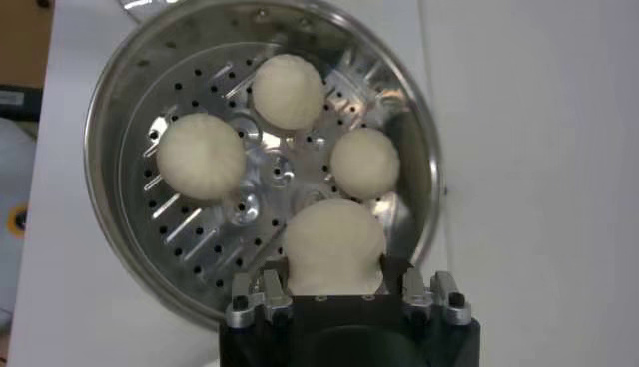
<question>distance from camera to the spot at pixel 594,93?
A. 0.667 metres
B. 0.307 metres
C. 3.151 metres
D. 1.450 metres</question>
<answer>A</answer>
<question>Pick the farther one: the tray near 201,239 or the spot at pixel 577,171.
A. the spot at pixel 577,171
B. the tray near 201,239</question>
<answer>A</answer>
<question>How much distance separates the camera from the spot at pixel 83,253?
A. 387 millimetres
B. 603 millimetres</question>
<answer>A</answer>
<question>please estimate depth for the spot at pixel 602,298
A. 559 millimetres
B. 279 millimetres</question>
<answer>A</answer>
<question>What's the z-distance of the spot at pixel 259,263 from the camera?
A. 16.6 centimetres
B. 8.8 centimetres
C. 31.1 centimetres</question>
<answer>C</answer>
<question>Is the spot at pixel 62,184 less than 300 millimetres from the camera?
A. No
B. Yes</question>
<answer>A</answer>
